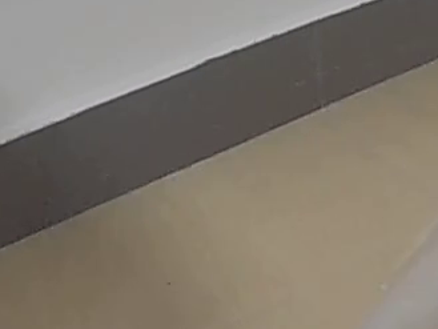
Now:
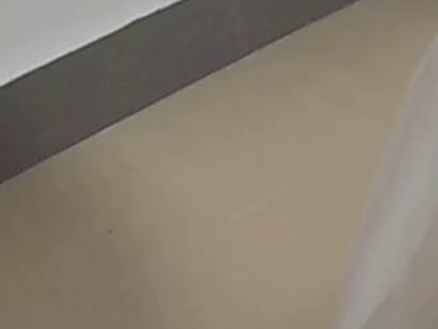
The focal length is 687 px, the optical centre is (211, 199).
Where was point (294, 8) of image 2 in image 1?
[377, 58]
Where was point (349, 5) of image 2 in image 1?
[434, 59]
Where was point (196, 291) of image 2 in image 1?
out of view
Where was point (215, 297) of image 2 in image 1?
out of view
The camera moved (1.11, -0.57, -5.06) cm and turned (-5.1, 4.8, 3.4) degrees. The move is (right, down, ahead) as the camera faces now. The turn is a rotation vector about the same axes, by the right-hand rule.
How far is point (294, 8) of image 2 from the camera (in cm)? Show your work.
Same point in image 1: (377, 58)
Lens distortion: too large to triangulate
Estimated depth ≈ 73.0 cm
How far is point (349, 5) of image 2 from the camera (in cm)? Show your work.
Same point in image 1: (434, 59)
Lens distortion: too large to triangulate
Estimated depth ≈ 76.9 cm
